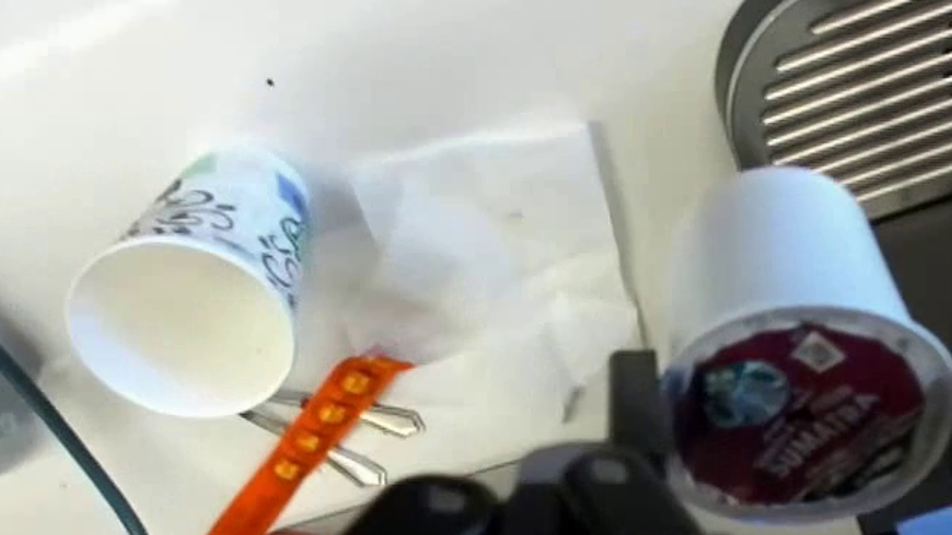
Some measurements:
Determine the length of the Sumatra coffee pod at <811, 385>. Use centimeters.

6.2

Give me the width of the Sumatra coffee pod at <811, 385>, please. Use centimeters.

4.2

